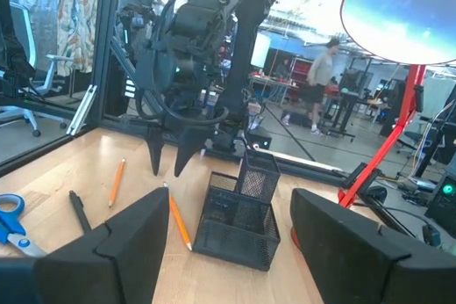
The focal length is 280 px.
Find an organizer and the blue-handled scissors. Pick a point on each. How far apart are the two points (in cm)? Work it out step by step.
Organizer: pixel (237, 237), depth ~ 38.3 cm
Blue-handled scissors: pixel (1, 227), depth ~ 34.1 cm
Offset in the image plane ~ 29.2 cm
Depth offset = 38.3 - 34.1 = 4.2 cm
Total distance = sqrt(offset in the image plane**2 + depth offset**2) = sqrt(29.2**2 + 4.2**2) = 29.5 cm
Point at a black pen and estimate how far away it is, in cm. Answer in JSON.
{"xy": [74, 199], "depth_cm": 43.0}
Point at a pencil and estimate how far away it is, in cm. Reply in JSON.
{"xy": [122, 163], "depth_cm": 59.6}
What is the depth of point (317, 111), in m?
4.48
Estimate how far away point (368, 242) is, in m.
0.07
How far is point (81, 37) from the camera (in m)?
3.53
